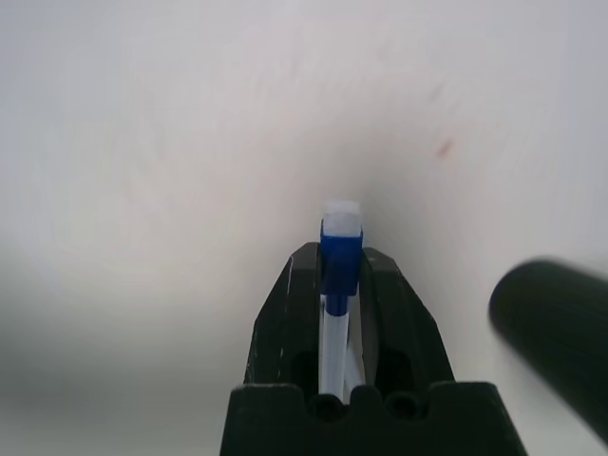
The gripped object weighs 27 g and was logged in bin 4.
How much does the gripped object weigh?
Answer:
The gripped object weighs 27 g.
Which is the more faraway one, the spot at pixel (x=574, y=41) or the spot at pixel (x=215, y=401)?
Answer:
spot at pixel (x=215, y=401)
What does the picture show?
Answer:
A black gripper holds a slim blue and white object above a pale surface, with a dark rounded object at the right.
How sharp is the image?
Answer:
The image is soft, and the background is blurry.
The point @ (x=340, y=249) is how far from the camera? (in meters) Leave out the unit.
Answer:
0.13
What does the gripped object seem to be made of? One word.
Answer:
Plastic
